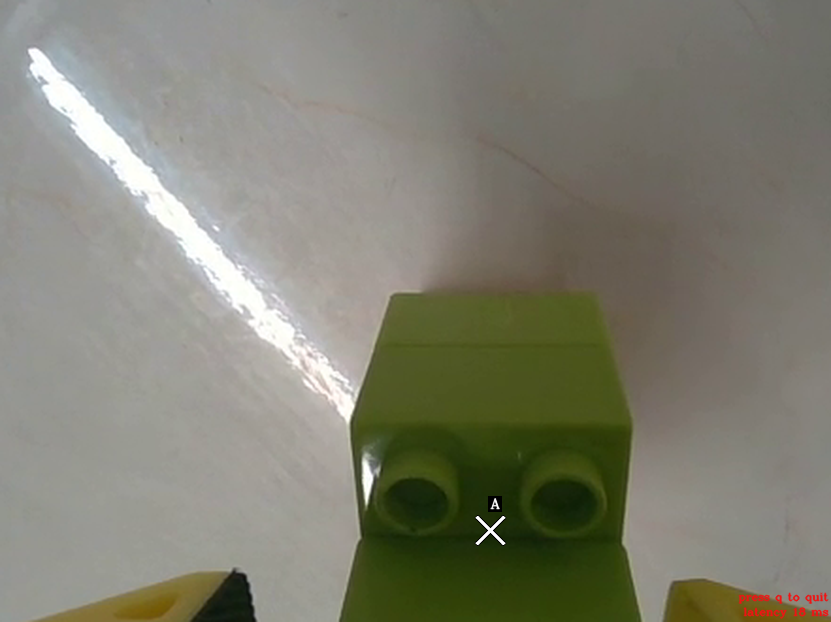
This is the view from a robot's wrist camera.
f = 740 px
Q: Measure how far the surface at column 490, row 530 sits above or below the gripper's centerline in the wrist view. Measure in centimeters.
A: 1.0cm up.
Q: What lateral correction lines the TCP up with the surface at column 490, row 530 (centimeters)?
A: 0.4cm right.
